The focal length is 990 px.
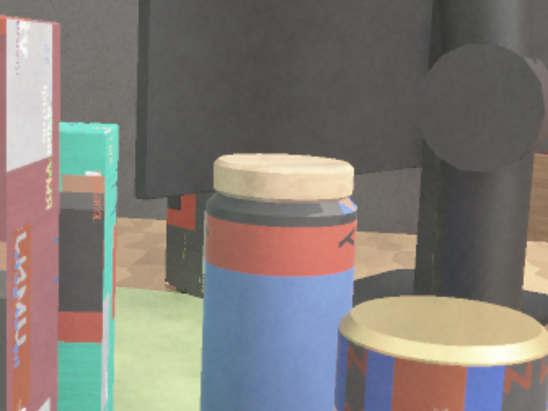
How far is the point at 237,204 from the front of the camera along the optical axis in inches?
16.90

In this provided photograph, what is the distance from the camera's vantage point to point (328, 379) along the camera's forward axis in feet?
1.447

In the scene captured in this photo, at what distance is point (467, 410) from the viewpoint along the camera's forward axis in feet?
1.013

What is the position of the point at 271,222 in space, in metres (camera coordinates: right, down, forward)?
(-0.001, 0.007, 0.421)

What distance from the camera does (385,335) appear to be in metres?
0.319

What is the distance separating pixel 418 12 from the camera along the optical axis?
704mm

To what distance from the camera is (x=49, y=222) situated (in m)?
0.343

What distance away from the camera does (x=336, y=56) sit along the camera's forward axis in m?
0.632

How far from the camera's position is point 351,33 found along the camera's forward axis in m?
0.642

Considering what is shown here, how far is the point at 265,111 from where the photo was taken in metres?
0.582
